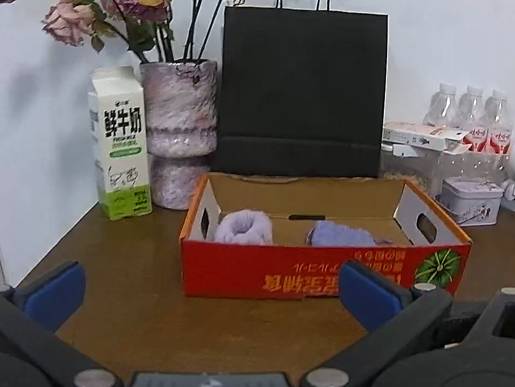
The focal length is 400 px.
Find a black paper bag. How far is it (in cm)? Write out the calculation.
Pixel: (304, 76)
Edges: (295, 176), (306, 10)
Span in the image = √((306 - 295)² + (176 - 10)²) = 166 px
Real span ≈ 25.7 cm
Distance from the camera = focal length · real span / span in the image = 400 · 25.7 / 166 = 61.9 cm
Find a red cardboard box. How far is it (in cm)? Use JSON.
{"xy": [428, 249], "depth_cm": 37.9}
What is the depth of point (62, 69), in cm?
73.9
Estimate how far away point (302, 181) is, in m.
0.608
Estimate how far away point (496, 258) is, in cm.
46.6
